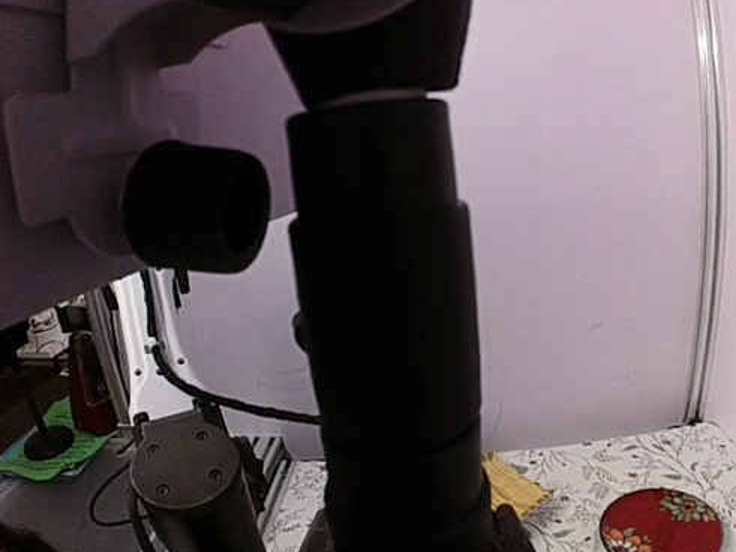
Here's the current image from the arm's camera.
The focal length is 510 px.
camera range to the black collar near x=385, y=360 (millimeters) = 59
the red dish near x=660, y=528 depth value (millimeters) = 506
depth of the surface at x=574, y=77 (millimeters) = 649
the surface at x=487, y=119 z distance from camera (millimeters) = 682
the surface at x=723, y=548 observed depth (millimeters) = 448
